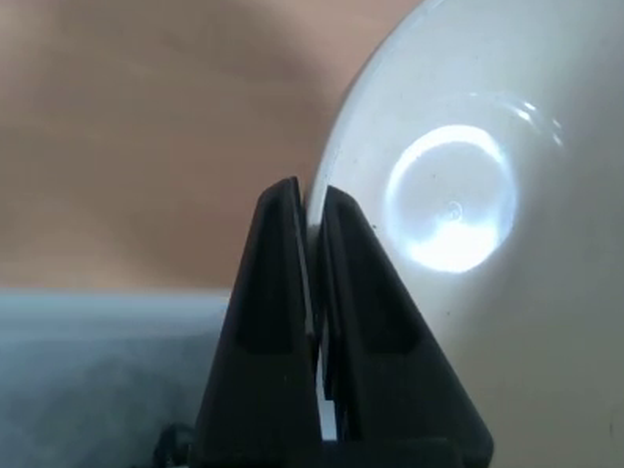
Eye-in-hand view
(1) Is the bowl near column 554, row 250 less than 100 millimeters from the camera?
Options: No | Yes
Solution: No
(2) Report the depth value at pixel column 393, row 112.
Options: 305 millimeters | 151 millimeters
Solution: 151 millimeters
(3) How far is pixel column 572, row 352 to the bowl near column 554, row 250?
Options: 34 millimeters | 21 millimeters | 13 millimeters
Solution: 34 millimeters
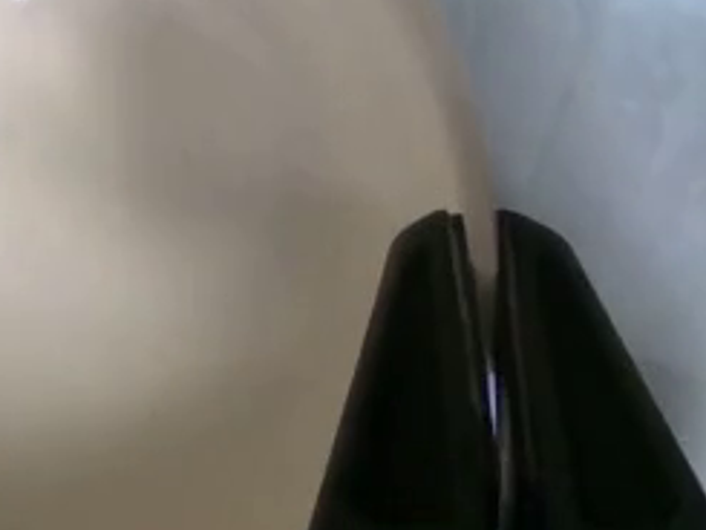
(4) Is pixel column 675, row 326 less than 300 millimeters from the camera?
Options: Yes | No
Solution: No
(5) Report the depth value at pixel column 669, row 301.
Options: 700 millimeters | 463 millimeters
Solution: 700 millimeters
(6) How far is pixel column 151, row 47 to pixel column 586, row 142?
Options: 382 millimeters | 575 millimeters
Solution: 575 millimeters
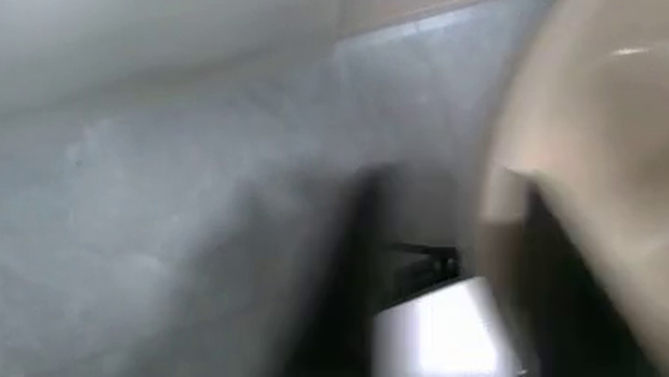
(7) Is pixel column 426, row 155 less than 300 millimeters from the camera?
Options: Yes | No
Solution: No
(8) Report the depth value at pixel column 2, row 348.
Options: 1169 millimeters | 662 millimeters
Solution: 662 millimeters
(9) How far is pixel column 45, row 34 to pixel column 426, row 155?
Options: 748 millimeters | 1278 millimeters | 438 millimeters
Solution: 438 millimeters
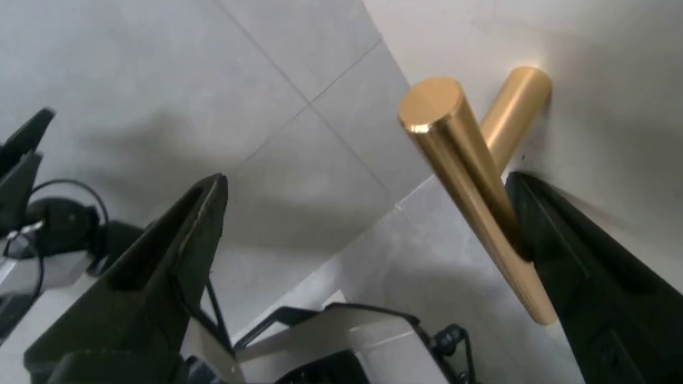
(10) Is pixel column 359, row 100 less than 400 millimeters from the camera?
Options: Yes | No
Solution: No
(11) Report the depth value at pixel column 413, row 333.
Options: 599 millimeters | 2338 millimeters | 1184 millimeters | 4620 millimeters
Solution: 599 millimeters
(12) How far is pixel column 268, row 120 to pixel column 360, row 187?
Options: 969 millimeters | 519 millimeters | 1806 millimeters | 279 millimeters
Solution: 279 millimeters
